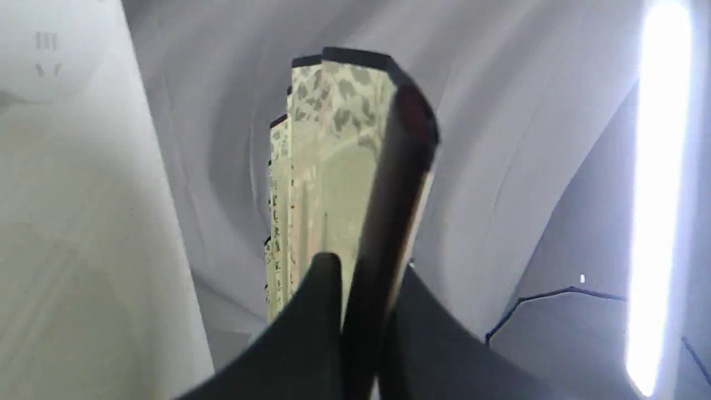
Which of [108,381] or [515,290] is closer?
[108,381]

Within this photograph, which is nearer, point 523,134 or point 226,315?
point 523,134

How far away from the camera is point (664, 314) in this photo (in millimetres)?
269

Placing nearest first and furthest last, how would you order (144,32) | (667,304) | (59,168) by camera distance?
(667,304) < (59,168) < (144,32)

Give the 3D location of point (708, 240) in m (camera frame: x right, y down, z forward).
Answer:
(0.172, 0.034, 0.241)

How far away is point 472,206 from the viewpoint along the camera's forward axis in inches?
62.39

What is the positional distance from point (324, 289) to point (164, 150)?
4.837 ft

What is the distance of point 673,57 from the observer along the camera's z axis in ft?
0.791

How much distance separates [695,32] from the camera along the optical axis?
23.0 cm

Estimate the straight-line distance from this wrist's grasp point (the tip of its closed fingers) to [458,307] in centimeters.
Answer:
192.1

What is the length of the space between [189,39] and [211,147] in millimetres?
318

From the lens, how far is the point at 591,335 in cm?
223.3

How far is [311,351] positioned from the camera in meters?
0.075

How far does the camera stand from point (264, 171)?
58.98 inches

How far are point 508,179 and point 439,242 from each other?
0.308 meters

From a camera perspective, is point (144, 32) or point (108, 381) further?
point (144, 32)

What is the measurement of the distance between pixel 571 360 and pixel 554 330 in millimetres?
135

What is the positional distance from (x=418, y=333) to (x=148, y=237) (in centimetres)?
42.3

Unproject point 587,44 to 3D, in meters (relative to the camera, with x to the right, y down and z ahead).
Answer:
(0.602, -0.320, 1.275)

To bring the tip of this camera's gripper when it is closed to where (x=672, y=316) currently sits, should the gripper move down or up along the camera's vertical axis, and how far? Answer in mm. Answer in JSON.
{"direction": "down", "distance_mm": 47}

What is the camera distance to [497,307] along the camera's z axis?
81.96 inches

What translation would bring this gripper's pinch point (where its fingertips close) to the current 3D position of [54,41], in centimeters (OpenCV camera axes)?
(-14.6, -9.3, 12.5)

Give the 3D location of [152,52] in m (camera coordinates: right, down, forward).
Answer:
(-0.504, -0.302, 1.288)

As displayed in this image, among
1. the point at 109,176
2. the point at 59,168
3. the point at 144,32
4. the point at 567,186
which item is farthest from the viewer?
the point at 567,186

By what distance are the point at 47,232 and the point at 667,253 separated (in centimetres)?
34.6

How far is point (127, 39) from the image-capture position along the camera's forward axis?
0.389m

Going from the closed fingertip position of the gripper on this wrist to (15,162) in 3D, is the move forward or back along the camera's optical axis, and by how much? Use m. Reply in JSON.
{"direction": "forward", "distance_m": 0.150}
